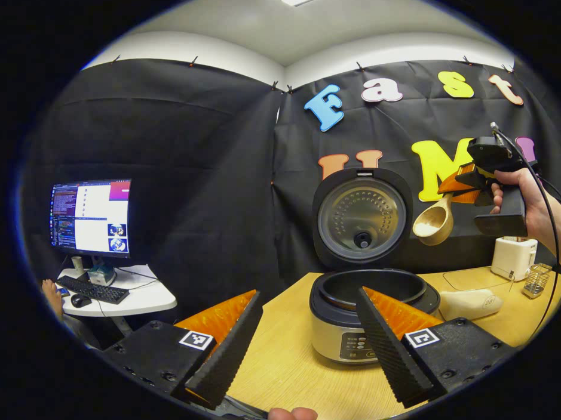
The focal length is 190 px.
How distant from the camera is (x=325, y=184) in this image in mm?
351

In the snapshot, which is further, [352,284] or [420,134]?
[420,134]

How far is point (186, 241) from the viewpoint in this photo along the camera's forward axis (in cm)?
78.2

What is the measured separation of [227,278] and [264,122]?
3.352 feet

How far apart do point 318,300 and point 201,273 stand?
72.4cm

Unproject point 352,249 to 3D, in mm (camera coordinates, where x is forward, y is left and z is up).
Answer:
(380, -153, -98)

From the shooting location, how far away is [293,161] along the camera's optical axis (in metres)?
1.012

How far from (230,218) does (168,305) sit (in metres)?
0.578

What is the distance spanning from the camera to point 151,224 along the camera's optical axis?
2.256 ft

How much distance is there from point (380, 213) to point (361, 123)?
0.693m

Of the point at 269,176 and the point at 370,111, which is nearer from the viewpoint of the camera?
the point at 370,111

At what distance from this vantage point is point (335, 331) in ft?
0.614

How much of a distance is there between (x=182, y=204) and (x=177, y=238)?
0.176 meters

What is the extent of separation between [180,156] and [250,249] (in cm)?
61.4

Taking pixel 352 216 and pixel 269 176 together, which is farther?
pixel 269 176

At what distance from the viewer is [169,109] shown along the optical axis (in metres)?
0.650

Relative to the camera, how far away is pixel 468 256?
446mm

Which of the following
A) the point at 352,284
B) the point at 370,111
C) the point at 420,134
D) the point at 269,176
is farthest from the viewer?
the point at 269,176

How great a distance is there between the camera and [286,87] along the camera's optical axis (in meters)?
1.162

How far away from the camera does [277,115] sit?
113.5cm

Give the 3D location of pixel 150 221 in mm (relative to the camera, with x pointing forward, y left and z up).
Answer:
(685, 577, -49)

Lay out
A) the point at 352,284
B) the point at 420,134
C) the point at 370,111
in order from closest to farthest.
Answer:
the point at 352,284 < the point at 420,134 < the point at 370,111

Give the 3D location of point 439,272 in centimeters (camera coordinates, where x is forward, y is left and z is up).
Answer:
(53.5, -64.3, -29.8)
